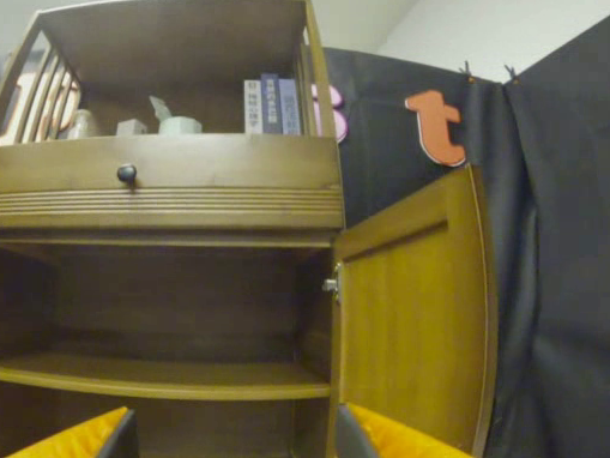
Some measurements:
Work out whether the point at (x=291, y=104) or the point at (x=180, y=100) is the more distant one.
The point at (x=180, y=100)
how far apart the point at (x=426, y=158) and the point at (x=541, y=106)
20.2 in
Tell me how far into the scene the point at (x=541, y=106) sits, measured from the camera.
41.1 in
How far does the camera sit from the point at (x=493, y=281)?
8.6 in
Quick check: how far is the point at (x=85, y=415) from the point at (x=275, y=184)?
26.8 in
